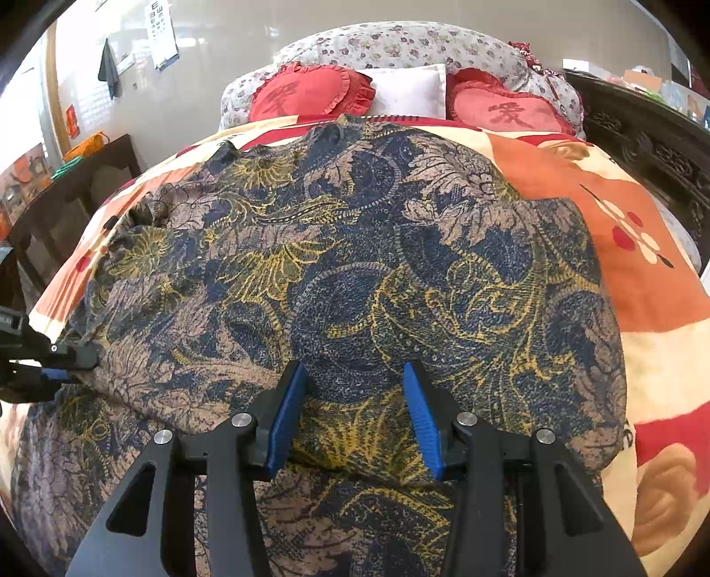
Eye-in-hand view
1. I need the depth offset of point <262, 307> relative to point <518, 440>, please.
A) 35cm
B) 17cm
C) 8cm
C)
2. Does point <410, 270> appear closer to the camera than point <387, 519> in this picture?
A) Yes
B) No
B)
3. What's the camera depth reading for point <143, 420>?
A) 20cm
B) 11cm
B)
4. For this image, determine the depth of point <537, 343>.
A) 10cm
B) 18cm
A)
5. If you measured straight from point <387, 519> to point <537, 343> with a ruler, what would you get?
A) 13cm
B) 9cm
B)
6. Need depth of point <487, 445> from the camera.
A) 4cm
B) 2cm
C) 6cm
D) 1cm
C)
